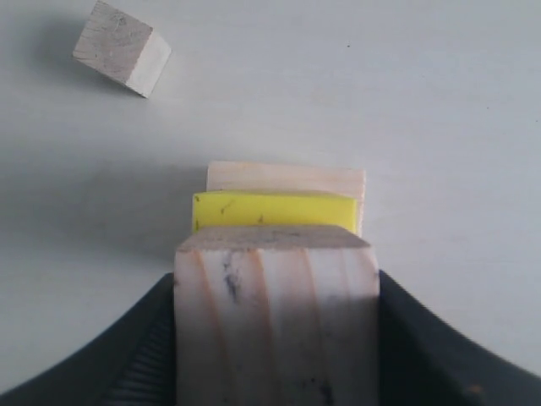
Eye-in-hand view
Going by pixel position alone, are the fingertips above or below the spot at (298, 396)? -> above
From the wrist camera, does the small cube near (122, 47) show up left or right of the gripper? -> left
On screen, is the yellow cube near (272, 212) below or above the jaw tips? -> above
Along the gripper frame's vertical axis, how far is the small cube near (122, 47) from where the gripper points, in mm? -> up 64
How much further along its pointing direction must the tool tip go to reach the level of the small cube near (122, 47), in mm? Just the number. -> 160
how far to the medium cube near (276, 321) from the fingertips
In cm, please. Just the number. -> 2.2
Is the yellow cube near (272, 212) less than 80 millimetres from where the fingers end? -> yes
